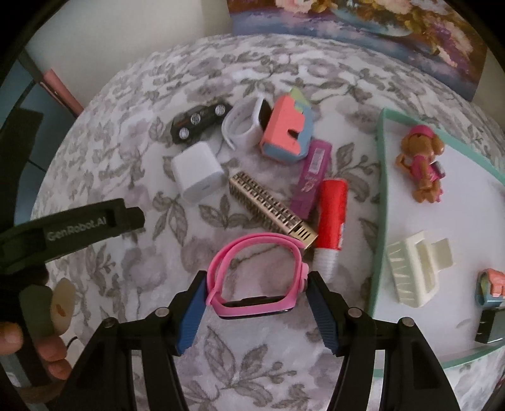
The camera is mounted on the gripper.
<question>To swap the places of the black toy car and the coral-and-blue block at (289, 129), which way in the image must the black toy car move, right or left?
a: left
b: right</question>
<answer>b</answer>
<question>Suppose a cable pulls the cream hair clip and the white charger cube at (197, 170) toward the lens at the same speed. Does the cream hair clip arrive first?
a: no
b: yes</question>
<answer>b</answer>
<question>In a left-right mirrored copy of the photo, which side of the cream hair clip is the red tube at (331, 217) on, left or right?
a: right
b: left</question>
<answer>a</answer>
<question>To shove the red tube at (331, 217) toward the middle of the image, which side of it do you press on, left or right?
a: right
b: left</question>
<answer>a</answer>
<question>Suppose a person claims the cream hair clip is farther from the lens than the black toy car. Is that person wrong or right?
a: right
b: wrong</question>
<answer>b</answer>
<question>If a robot misplaced the gold patterned bar onto the cream hair clip's location, which direction in the image fixes it, right or left?
a: right
b: left</question>
<answer>b</answer>
